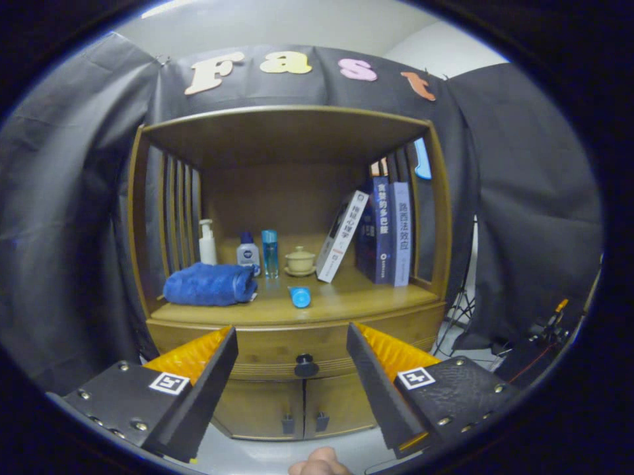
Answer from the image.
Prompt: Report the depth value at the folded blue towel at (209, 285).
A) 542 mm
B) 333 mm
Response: B) 333 mm

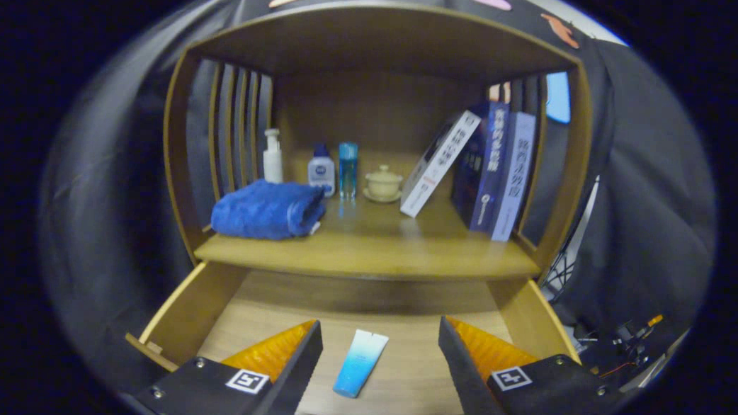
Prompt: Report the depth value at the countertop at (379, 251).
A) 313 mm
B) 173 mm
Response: A) 313 mm

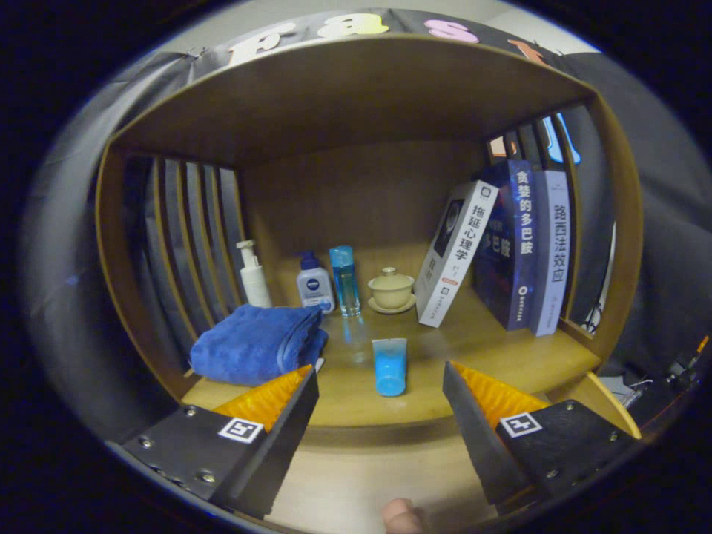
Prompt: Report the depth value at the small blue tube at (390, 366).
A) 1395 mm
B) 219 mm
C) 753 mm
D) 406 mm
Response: B) 219 mm

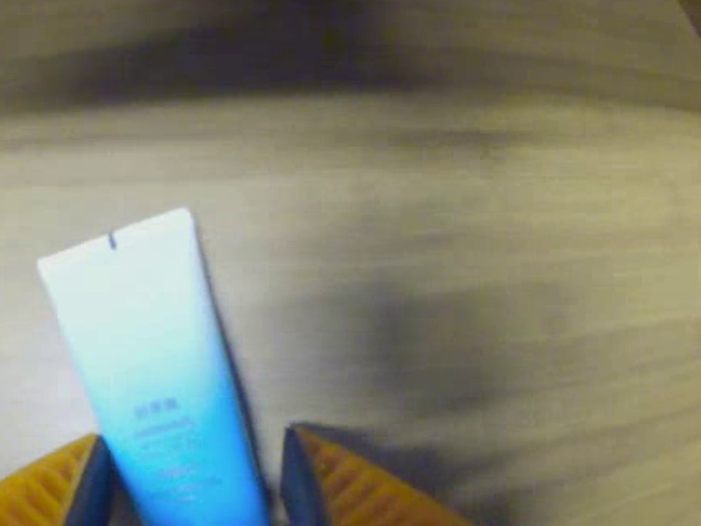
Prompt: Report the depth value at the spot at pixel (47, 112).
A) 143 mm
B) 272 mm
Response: A) 143 mm

